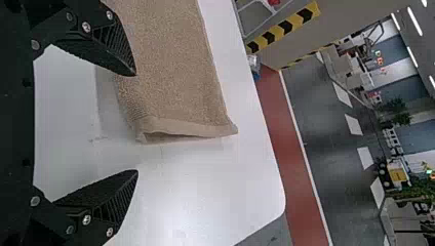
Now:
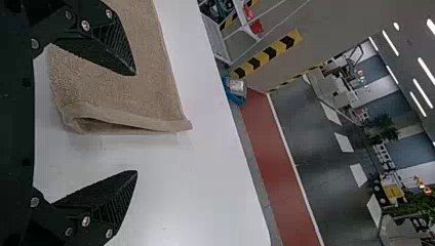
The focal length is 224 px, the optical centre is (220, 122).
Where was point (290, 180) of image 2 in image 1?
[297, 158]
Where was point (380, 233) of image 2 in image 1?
[380, 213]
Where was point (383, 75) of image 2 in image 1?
[402, 57]
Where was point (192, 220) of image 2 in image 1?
[218, 170]
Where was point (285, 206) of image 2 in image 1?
[291, 182]
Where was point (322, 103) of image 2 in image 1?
[334, 83]
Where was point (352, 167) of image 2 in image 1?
[359, 150]
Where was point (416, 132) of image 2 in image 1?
[429, 118]
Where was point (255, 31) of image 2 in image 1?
[272, 2]
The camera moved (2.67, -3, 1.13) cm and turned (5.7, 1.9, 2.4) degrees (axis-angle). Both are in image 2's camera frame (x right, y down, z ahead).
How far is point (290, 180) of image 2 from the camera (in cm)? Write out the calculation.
Match in image 1: (297, 158)
Lens distortion: small
With the camera's turn undone = (297, 158) rotated by (-5.7, -1.9, -2.4) degrees = (292, 178)
Disparity in x = 292 - 290 = 2 px, too small to triangulate
Estimated depth ~ 254.5 cm
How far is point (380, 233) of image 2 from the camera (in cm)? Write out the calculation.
Match in image 1: (380, 213)
Lens distortion: small
With the camera's turn undone = (380, 213) rotated by (-5.7, -1.9, -2.4) degrees = (380, 231)
Disparity in y = 231 - 233 = -2 px, too small to triangulate
Estimated depth ~ 497.2 cm
